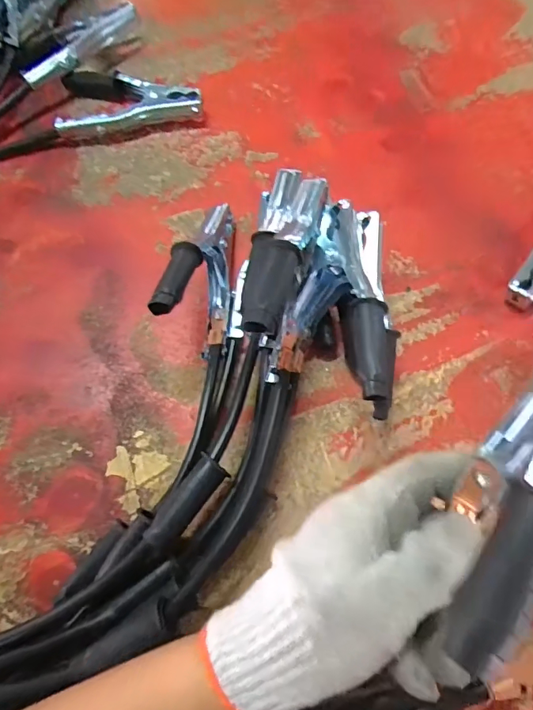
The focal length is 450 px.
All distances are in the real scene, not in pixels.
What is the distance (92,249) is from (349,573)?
0.330m

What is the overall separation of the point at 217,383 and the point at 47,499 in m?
0.146

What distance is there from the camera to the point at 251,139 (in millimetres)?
436

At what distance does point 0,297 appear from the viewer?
373 mm

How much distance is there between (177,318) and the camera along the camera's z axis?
0.364 meters

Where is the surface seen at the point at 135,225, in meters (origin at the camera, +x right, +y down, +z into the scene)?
(-0.117, -0.116, 0.401)

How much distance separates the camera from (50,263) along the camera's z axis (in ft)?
1.234

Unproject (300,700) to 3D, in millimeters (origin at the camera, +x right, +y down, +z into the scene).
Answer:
(14, 140, 181)

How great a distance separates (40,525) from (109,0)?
585mm

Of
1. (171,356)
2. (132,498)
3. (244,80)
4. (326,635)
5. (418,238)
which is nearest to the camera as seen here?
(326,635)

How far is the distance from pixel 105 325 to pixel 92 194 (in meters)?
0.140

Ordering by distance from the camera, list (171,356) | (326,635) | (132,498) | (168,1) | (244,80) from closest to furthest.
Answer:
(326,635) → (132,498) → (171,356) → (244,80) → (168,1)

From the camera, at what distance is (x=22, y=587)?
296 mm

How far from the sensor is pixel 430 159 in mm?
419

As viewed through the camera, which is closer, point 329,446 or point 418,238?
point 329,446

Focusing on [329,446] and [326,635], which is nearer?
[326,635]

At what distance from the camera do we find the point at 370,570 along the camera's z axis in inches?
7.14

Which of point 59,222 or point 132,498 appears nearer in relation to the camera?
point 132,498

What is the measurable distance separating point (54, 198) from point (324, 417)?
1.026 feet

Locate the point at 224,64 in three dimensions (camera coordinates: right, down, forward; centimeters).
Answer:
(-4.4, -30.5, 47.0)

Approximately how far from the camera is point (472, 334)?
35.7 centimetres

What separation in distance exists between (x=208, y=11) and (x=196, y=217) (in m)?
0.280

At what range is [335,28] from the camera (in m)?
0.492
